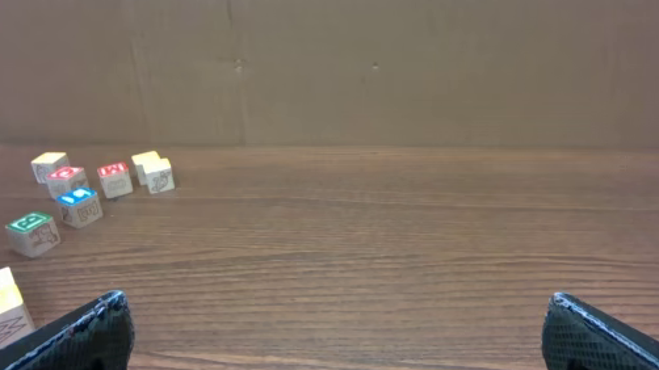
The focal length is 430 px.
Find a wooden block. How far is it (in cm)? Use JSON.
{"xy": [33, 231], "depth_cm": 40.0}
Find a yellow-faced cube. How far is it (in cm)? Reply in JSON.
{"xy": [51, 160], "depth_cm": 52.8}
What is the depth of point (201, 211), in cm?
47.7
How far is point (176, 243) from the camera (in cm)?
42.4
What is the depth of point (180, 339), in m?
0.318
